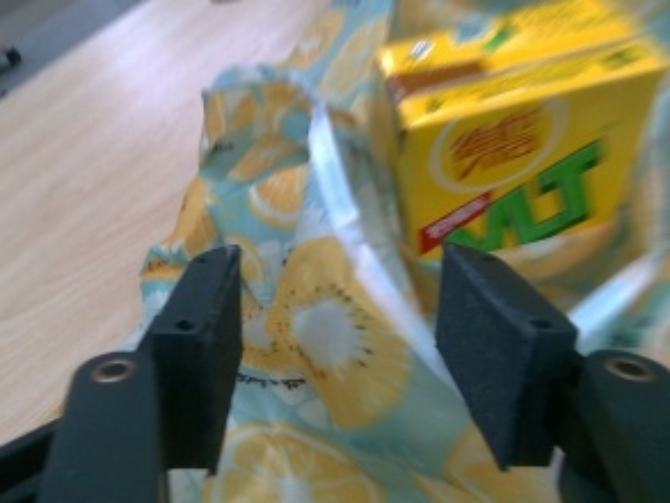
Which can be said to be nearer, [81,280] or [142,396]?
[142,396]

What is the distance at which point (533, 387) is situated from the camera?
70 mm

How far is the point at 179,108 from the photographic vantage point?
0.343 meters

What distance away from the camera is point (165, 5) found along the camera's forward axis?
0.454m

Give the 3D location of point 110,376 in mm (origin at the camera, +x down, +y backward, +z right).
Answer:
(17, -66, -31)

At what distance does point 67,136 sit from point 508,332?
37.0 cm

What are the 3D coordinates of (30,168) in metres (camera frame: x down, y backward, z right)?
(-0.060, -0.336, -0.219)

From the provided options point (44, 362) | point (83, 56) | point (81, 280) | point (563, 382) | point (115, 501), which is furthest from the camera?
point (83, 56)

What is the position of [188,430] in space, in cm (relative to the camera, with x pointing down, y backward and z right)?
(2.9, -7.7, -2.4)

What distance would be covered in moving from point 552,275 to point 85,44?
0.451m

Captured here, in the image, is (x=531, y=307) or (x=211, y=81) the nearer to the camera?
(x=531, y=307)

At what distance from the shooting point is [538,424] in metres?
0.073

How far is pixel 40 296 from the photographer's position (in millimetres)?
259

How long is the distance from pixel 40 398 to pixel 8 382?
0.024 metres

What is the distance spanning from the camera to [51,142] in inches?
13.78

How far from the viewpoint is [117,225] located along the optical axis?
0.282 metres

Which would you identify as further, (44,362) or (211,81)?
(211,81)

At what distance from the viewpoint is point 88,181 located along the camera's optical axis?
313mm

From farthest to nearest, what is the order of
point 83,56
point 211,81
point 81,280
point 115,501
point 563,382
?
point 83,56 > point 211,81 > point 81,280 > point 563,382 > point 115,501

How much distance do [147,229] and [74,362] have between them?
0.083m

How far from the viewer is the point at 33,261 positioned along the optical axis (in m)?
0.277

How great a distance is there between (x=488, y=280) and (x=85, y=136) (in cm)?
34.6

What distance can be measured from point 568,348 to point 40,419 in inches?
9.00
